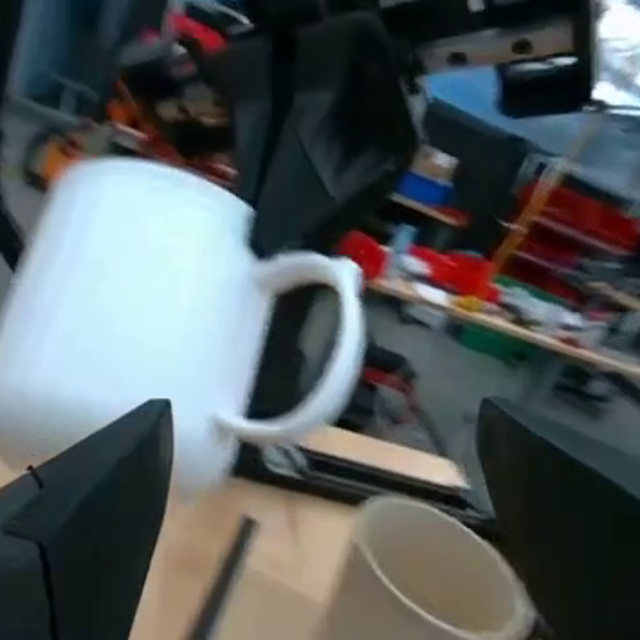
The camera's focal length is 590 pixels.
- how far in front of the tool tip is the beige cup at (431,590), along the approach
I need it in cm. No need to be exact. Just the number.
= 12
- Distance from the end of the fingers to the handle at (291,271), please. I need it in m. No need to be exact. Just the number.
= 0.08
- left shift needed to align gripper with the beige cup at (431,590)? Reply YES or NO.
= NO.
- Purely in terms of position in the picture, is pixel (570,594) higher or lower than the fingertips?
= Lower.
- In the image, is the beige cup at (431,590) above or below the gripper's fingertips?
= Below.
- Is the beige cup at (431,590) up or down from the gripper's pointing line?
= down
